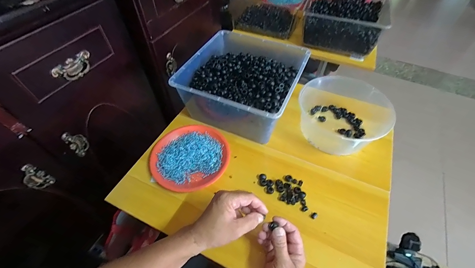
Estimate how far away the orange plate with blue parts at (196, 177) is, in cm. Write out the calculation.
Edge pixels: (149, 158), (230, 157)
Physical size: about 20.7 cm
Size in pixels = sqrt((230 - 149)^2 + (158 - 157)^2) = 81 px
Focal length: about 220 px
Depth = focal length * physical size / size in pixels = 220 * 20.7 / 81 = 56.2 cm
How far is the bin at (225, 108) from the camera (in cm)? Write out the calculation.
Edge pixels: (170, 76), (280, 117)
Physical size: about 34.5 cm
Size in pixels = sqrt((280 - 170)^2 + (117 - 76)^2) = 117 px
Depth = focal length * physical size / size in pixels = 220 * 34.5 / 117 = 64.9 cm
